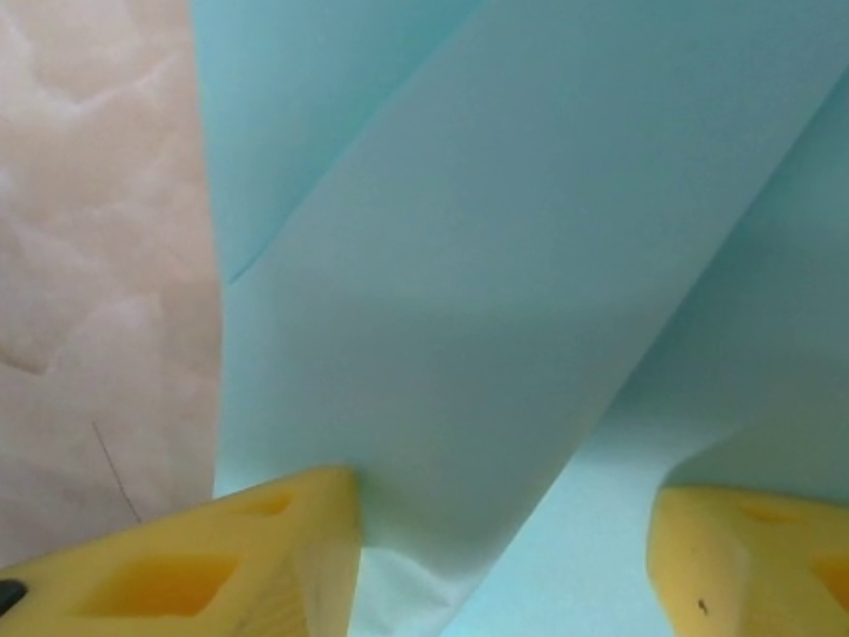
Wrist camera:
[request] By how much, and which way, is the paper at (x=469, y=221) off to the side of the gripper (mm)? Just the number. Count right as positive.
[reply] -6
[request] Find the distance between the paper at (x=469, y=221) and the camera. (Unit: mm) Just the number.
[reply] 77
